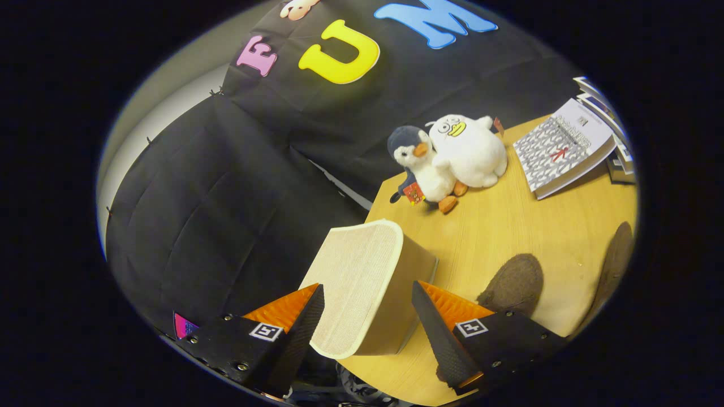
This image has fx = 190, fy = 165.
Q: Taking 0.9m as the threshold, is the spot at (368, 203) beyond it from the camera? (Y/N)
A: Y
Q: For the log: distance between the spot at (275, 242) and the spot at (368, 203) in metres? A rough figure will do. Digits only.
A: 0.66
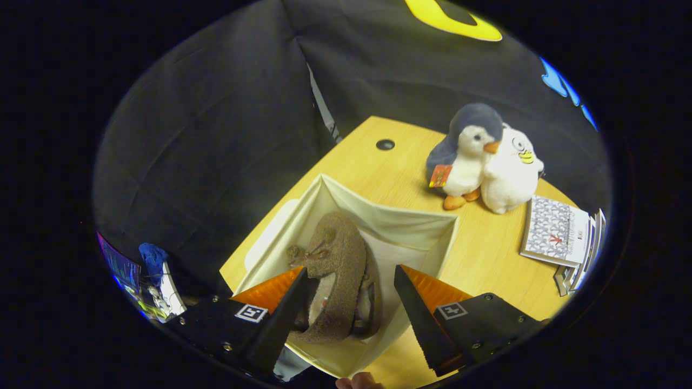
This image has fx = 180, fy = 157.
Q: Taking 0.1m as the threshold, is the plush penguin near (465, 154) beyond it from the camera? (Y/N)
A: Y
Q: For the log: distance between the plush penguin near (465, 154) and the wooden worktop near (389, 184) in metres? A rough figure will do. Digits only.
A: 0.21
